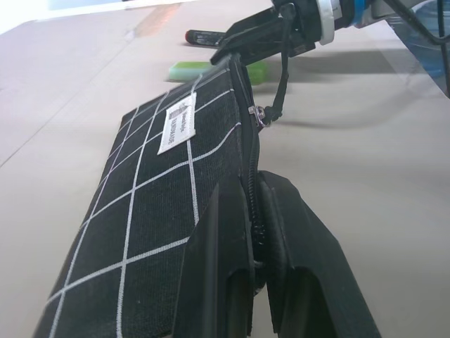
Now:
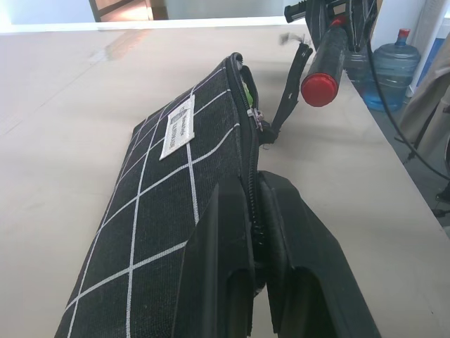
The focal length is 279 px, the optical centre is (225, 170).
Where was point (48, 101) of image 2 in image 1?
[83, 83]
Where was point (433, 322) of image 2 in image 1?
out of view
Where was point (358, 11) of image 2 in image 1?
out of view
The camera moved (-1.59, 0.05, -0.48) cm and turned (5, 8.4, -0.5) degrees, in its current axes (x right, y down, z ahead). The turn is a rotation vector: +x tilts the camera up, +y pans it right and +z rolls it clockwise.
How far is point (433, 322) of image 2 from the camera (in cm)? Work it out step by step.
In image 1: out of view, so can't triangulate
Depth ≈ 14.3 cm
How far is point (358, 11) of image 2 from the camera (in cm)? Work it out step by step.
In image 1: out of view, so can't triangulate
Depth ≈ 21.1 cm
